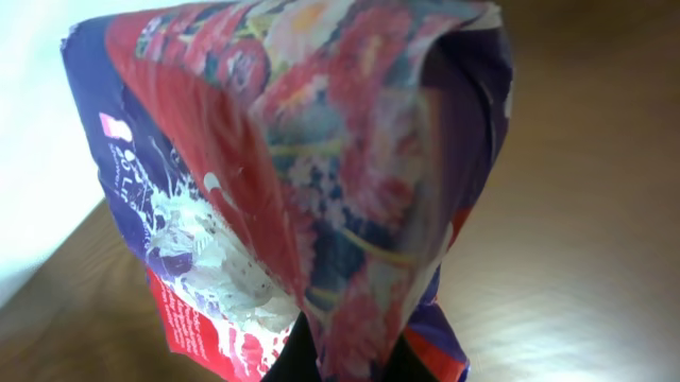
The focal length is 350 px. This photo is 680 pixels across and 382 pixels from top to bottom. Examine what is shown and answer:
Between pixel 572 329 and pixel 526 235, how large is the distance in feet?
0.19

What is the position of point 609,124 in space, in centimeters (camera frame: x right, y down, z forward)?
(14.2, -3.4, 17.8)

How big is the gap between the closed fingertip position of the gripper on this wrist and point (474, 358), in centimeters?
17.1

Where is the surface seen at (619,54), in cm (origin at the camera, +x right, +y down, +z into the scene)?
(14.4, -6.9, 17.4)

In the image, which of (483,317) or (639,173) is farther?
(483,317)

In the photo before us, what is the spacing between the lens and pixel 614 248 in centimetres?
18.2

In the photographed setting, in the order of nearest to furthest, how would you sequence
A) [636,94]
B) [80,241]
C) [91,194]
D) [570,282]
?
[636,94] < [570,282] < [91,194] < [80,241]

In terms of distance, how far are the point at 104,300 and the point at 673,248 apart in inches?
20.53

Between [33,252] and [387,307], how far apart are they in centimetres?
53.3

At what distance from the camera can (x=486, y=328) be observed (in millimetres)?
216

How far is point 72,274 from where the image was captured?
44.2 cm

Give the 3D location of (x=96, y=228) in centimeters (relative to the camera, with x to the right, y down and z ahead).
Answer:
(-28.6, 4.7, 40.6)

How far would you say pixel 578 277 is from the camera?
191 millimetres

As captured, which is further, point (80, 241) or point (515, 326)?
point (80, 241)

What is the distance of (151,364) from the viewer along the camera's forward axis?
0.38 meters

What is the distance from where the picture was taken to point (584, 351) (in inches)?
7.59

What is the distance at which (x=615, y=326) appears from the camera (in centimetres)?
18.5

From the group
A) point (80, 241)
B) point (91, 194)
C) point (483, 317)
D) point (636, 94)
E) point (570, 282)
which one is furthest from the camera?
point (80, 241)

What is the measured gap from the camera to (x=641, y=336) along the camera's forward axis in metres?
0.18

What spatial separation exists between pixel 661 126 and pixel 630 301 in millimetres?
92

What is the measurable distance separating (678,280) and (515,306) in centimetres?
7.6

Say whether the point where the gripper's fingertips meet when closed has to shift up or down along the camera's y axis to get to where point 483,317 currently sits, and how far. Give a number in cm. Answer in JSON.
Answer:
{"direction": "down", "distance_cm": 4.6}

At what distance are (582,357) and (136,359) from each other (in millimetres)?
434

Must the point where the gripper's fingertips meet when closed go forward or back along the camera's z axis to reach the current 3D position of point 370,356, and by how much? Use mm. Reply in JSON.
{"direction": "back", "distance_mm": 37}

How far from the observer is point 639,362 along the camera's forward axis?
0.18 meters

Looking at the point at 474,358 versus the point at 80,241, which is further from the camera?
the point at 80,241

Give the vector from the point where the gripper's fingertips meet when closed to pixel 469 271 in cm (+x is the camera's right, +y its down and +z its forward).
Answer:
(8.4, 1.7, 12.3)
